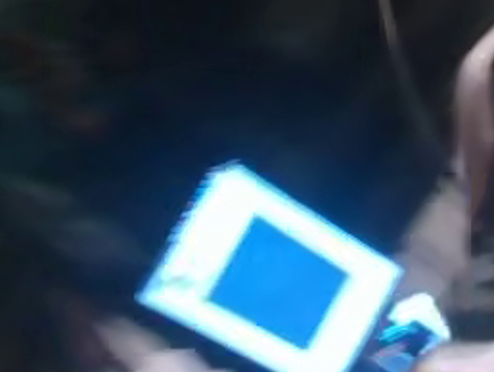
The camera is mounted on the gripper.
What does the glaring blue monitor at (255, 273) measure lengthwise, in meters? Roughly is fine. 0.5
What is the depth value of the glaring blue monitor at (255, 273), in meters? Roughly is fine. 2.5
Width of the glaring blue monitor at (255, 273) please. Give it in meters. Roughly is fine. 0.3
